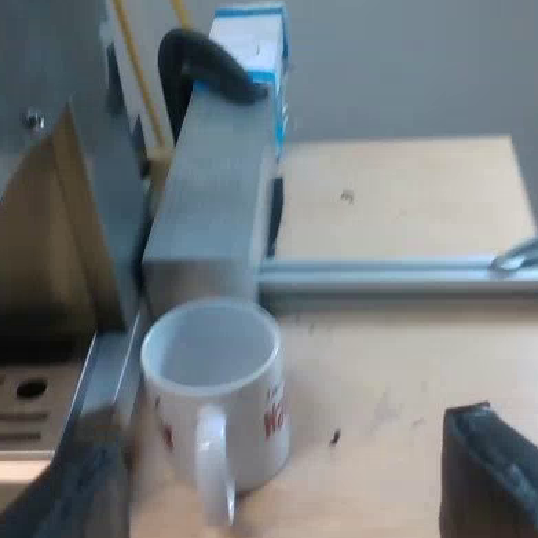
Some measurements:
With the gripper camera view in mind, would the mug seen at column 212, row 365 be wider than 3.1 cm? Yes.
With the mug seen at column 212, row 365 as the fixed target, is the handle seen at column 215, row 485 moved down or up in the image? up
